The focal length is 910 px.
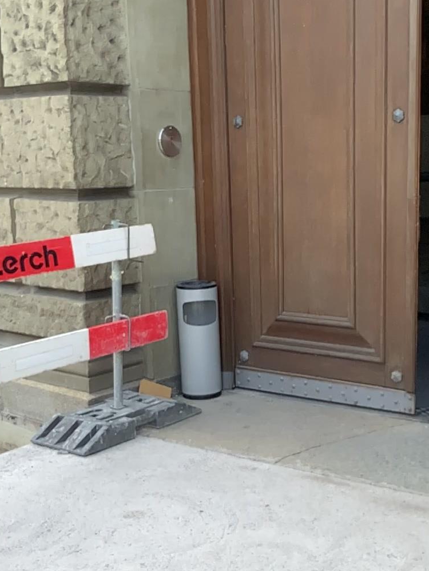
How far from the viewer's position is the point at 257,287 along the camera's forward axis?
4.99 meters

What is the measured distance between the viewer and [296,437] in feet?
13.9

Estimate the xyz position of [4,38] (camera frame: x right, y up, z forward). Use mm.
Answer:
(-1032, 1216, 4683)

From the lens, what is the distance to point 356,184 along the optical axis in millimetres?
4493

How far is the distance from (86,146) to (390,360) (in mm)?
1866

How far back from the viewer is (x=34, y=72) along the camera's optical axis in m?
4.67

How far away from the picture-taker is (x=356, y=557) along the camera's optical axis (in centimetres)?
304

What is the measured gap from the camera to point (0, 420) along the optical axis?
180 inches

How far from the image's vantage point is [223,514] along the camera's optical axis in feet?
11.3

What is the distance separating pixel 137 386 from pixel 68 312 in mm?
522

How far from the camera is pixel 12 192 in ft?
15.8

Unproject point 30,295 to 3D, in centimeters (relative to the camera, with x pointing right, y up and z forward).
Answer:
(-95, -6, 482)

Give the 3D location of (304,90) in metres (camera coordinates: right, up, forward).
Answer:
(0.46, 0.98, 4.63)

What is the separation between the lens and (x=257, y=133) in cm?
484
